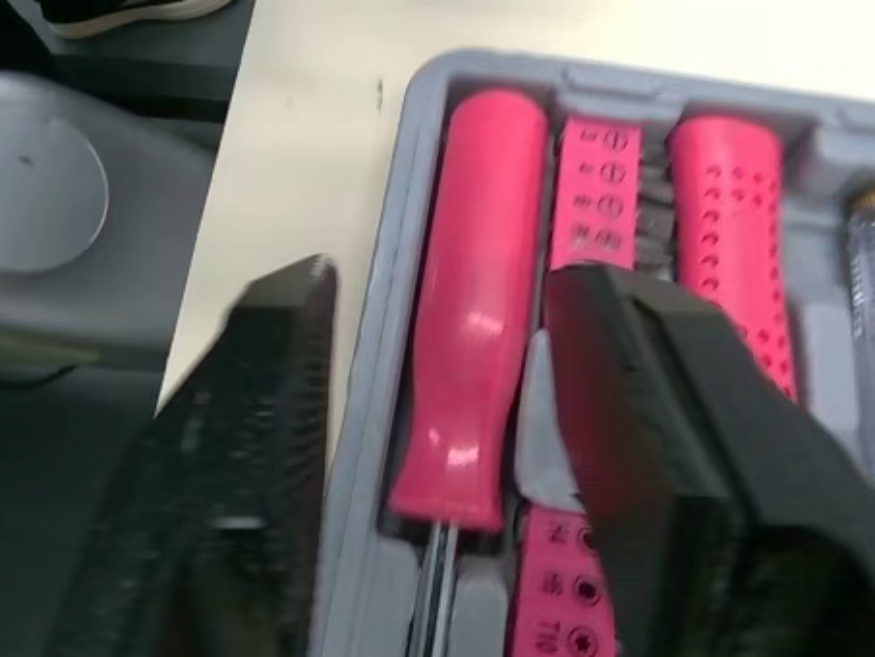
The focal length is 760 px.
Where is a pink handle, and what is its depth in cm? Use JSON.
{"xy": [472, 315], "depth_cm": 13.8}
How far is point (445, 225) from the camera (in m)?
0.146
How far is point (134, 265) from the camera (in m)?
0.262
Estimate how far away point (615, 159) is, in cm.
15.4
